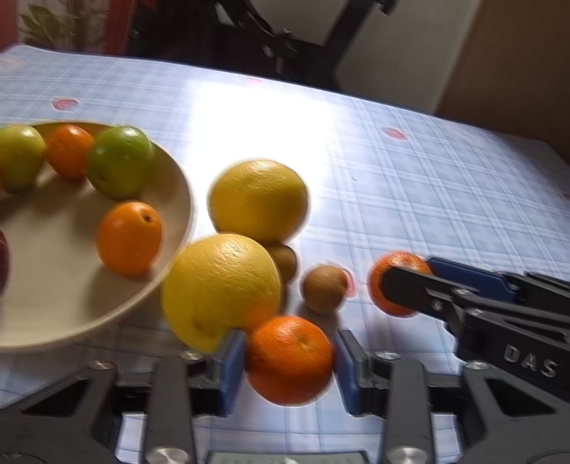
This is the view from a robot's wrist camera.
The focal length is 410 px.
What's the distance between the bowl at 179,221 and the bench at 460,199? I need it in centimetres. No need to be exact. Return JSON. {"estimate_cm": 27}
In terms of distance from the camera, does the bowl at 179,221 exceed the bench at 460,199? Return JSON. {"estimate": false}
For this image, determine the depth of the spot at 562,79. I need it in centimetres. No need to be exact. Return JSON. {"estimate_cm": 53}
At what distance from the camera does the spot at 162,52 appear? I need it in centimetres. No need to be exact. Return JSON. {"estimate_cm": 112}
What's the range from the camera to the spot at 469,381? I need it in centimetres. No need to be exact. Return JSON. {"estimate_cm": 8}
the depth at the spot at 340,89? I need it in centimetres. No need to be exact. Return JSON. {"estimate_cm": 106}
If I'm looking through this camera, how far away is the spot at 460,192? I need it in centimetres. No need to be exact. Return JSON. {"estimate_cm": 38}
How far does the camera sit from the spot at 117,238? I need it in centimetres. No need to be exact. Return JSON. {"estimate_cm": 19}
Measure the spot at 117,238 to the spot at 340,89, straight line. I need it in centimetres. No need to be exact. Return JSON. {"estimate_cm": 98}
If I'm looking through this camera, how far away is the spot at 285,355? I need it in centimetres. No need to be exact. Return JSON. {"estimate_cm": 13}
